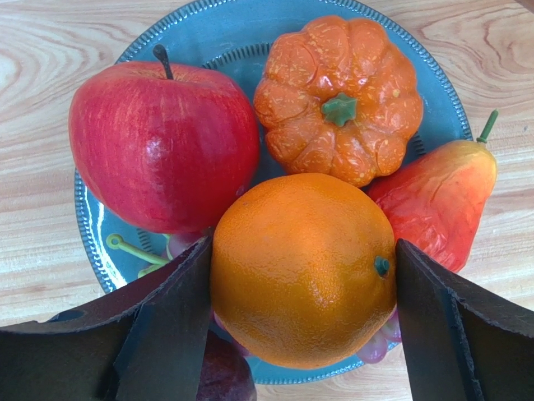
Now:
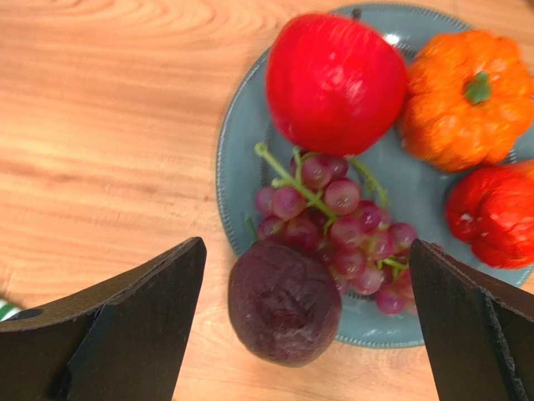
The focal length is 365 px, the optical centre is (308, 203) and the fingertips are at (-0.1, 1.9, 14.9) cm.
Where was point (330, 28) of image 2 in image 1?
[113, 113]
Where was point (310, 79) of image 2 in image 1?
[115, 180]
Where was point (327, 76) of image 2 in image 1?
[131, 172]
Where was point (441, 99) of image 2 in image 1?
[299, 131]
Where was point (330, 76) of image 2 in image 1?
[135, 171]
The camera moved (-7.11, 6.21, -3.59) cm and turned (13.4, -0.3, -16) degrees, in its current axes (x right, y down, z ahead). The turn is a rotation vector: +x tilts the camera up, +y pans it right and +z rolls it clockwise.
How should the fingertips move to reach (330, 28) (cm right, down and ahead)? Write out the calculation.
Same point in image 1: (113, 113)
Lens distortion: small
Corrected for the turn = (113, 113) rotated by (-13.4, 0.3, 16) degrees = (143, 152)
Disparity in x = 143 - 330 = -187 px
Pixels from centre = 143 - 308 = -165 px
Depth = (focal length × move right - pixels from centre × move ahead) / disparity = (365 × (-7.11) - (-165) × (-3.59)) / (-187) = (-2595.15 - 592.35) / (-187) = -3187.5 / (-187) = 17.0 cm
Right of the camera = (x - centre x) × depth / focal length = (330 - 308) × 17.0 / 365 = 1.0 cm
Down from the camera = (y - centre y) × depth / focal length = (28 - 203) × 17.0 / 365 = -8.2 cm
Offset = (right, down, depth) - fingertips = (1.0, -8.2, 17.0) - (-0.1, 1.9, 14.9) = (1.1, -10.1, 2.1) cm
Between the fingers? no
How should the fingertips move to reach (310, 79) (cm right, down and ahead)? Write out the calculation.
Same point in image 1: (115, 180)
Lens distortion: small
Corrected for the turn = (115, 180) rotated by (-13.4, 0.3, 16) degrees = (120, 213)
Disparity in x = 120 - 310 = -190 px
Pixels from centre = 120 - 308 = -188 px
Depth = (focal length × move right - pixels from centre × move ahead) / disparity = (365 × (-7.11) - (-188) × (-3.59)) / (-190) = (-2595.15 - 674.92) / (-190) = -3270.07 / (-190) = 17.2 cm
Right of the camera = (x - centre x) × depth / focal length = (310 - 308) × 17.2 / 365 = 0.1 cm
Down from the camera = (y - centre y) × depth / focal length = (79 - 203) × 17.2 / 365 = -5.8 cm
Offset = (right, down, depth) - fingertips = (0.1, -5.8, 17.2) - (-0.1, 1.9, 14.9) = (0.2, -7.7, 2.3) cm
Between the fingers? no
